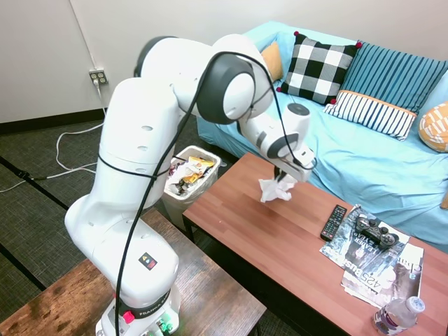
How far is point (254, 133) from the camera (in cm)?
78.8
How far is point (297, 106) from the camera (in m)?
0.79
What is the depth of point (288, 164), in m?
0.92
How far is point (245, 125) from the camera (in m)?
0.80
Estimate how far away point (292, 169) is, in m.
0.92
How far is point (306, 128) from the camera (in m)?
0.80
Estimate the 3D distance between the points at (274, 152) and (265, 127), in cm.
7.5
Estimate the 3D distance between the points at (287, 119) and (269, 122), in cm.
5.2
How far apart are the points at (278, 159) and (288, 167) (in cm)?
4.1
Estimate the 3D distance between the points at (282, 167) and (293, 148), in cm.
16.6
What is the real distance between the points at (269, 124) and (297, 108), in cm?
9.4
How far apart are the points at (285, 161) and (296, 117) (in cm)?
20.1
